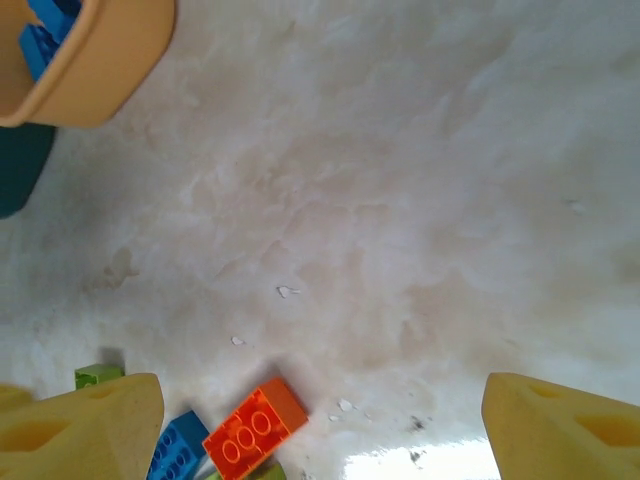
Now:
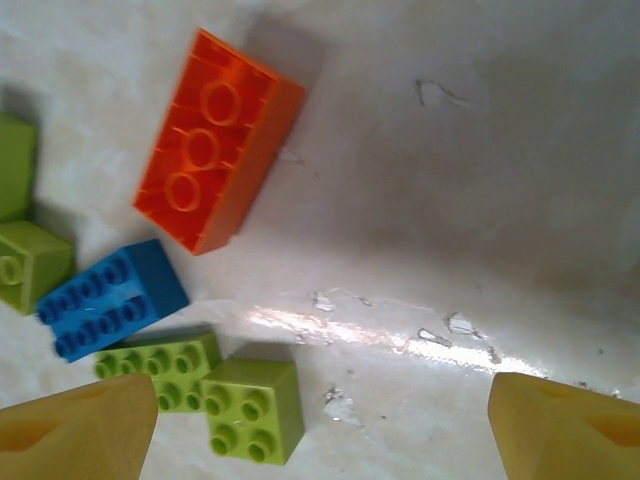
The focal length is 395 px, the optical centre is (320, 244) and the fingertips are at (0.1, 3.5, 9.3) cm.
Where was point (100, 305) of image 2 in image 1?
[166, 462]
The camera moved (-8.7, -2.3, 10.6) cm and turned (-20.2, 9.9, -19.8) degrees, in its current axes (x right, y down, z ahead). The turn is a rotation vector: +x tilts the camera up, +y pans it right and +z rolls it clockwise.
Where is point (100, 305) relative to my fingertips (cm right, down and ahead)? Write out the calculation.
In image 1: (166, 462)
Lens distortion: small
Corrected for the turn = (166, 462) rotated by (20.2, -9.9, 19.8) degrees = (59, 245)
Shift in y = 245 - 305 = -60 px
Pixels from centre = 245 - 244 = 1 px
Depth = (focal length × move down - pixels from centre × move ahead) / shift = (395 × (-2.3) - 1 × 10.6) / (-60) = (-908.5 - 10.6) / (-60) = -919.1 / (-60) = 15.3 cm
Right of the camera = (x - centre x) × depth / focal length = (100 - 320) × 15.3 / 395 = -8.5 cm
Down from the camera = (y - centre y) × depth / focal length = (305 - 244) × 15.3 / 395 = 2.4 cm
From the fingertips = (right, down, depth) - fingertips = (-8.5, 2.4, 15.3) - (0.1, 3.5, 9.3) = (-8.6, -1.1, 6.0) cm
Would closing now pinch that exact spot? no
